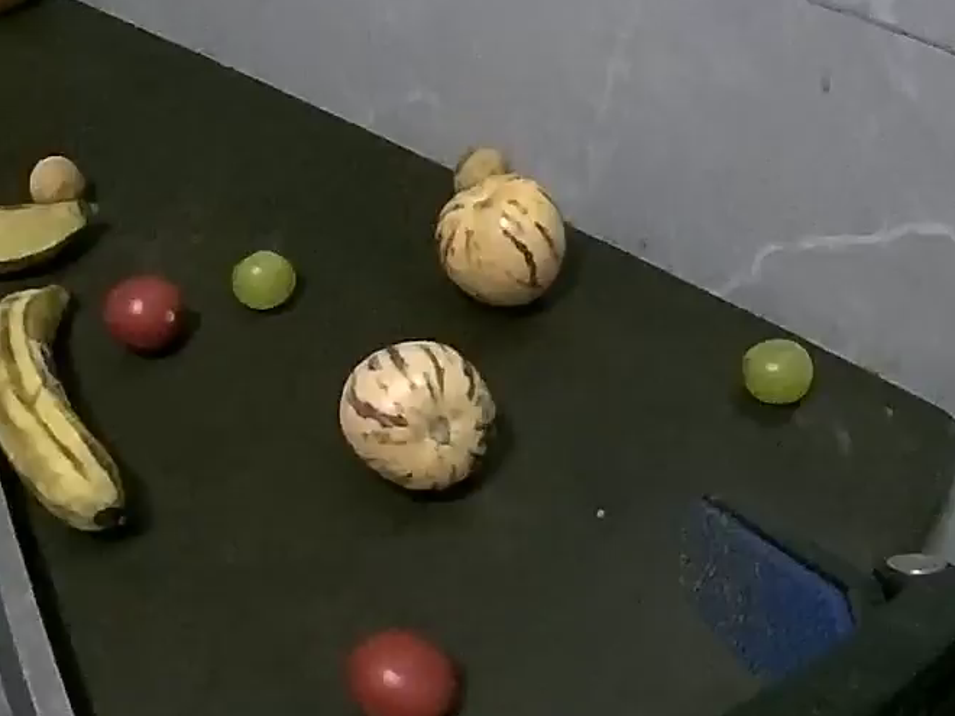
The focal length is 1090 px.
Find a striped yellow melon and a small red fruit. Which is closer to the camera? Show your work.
Striped yellow melon: pixel (411, 408), depth ≈ 35.4 cm
Small red fruit: pixel (404, 683), depth ≈ 29.6 cm
Depths: 29.6 < 35.4
Closer: small red fruit
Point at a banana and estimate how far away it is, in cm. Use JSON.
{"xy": [49, 447], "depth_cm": 36.4}
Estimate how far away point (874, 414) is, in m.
0.39
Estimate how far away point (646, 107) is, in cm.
43.5
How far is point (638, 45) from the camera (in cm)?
42.1
